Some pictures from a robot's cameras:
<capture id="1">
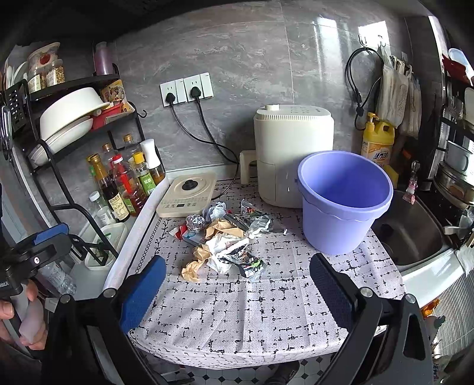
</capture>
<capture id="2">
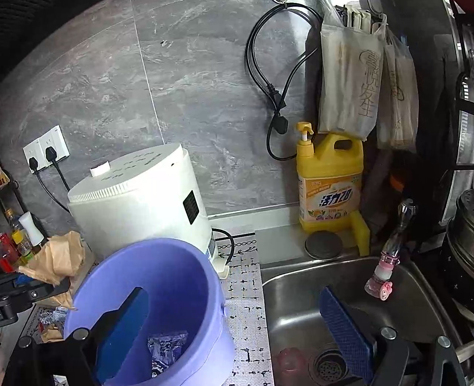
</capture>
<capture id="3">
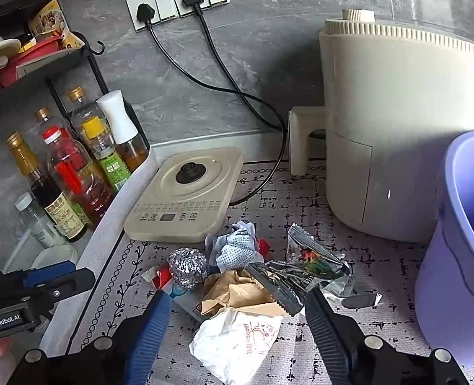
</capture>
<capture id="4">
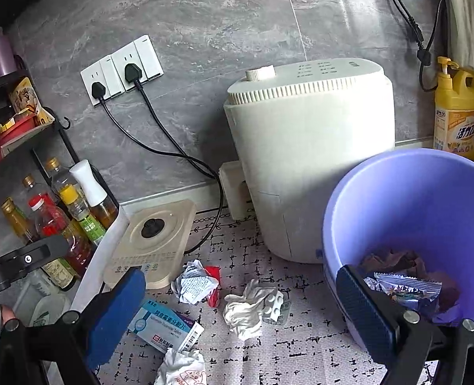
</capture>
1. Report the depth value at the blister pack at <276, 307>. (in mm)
279 millimeters
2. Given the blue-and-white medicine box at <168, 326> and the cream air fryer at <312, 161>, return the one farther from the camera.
the blue-and-white medicine box
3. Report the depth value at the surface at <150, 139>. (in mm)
480 millimeters
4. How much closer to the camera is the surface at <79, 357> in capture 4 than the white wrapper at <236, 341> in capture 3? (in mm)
173 millimeters
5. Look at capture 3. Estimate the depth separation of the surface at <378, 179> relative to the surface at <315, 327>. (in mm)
147 millimeters
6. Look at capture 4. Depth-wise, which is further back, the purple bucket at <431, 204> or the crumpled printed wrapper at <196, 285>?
the crumpled printed wrapper
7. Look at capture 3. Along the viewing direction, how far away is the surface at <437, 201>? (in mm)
139 millimeters
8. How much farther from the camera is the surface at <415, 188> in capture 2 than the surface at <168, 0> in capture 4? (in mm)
56 millimeters
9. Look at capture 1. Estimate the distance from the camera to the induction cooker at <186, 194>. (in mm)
577 millimeters
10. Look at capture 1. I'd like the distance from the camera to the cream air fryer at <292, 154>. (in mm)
391 millimeters
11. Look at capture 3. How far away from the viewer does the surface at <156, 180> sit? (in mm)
478 millimeters
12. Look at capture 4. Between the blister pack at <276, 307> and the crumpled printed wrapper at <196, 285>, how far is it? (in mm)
109 millimeters
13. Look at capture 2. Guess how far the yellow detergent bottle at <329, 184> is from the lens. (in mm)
424 millimeters
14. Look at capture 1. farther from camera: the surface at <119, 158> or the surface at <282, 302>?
the surface at <119, 158>
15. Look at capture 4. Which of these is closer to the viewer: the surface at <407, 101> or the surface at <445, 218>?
the surface at <445, 218>
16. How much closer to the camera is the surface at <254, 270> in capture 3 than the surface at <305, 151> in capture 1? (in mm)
152 millimeters
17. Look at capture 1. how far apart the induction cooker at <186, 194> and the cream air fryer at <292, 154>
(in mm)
354 millimeters
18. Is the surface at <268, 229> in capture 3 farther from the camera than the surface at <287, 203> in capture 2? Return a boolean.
false
